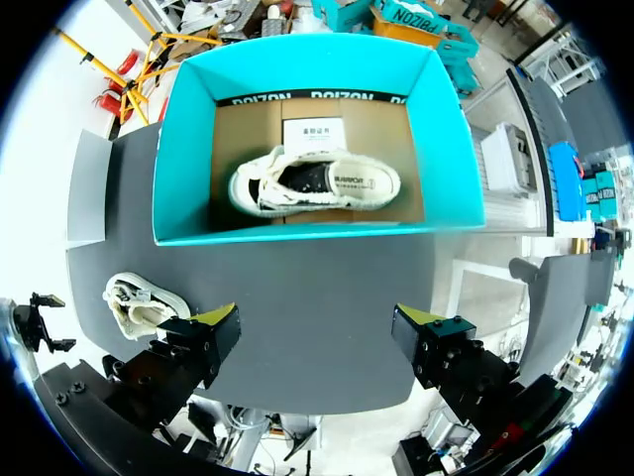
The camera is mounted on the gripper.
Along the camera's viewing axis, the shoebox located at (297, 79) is 0.29 meters out.
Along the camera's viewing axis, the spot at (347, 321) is 0.35 meters out.
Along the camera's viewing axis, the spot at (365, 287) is 0.35 meters out.
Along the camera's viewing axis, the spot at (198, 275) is 0.35 meters out.
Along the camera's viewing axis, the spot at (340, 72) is 0.27 meters out.
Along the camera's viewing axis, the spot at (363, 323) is 0.35 meters out.
